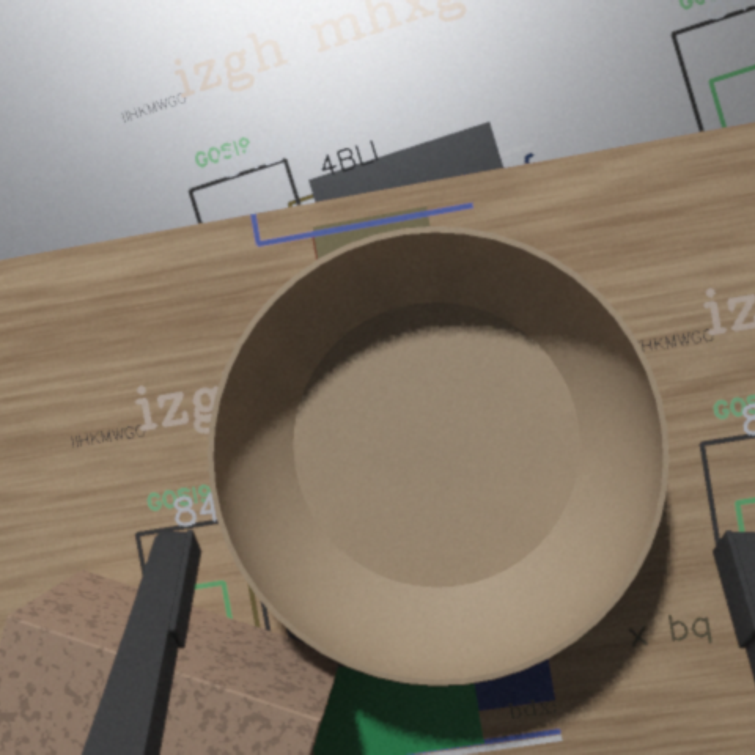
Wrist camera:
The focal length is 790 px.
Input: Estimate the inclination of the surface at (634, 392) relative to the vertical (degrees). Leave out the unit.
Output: 24
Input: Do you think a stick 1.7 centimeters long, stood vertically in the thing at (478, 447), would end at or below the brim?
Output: yes
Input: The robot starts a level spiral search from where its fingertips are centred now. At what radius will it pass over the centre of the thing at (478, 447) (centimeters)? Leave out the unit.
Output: 0.5
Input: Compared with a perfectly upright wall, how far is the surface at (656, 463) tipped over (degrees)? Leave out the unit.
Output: 12
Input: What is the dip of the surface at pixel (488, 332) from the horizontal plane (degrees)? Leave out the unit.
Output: 0
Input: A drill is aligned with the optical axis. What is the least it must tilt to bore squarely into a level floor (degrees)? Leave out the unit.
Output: 5
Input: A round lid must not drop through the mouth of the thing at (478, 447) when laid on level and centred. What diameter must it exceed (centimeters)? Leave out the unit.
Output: 12.4
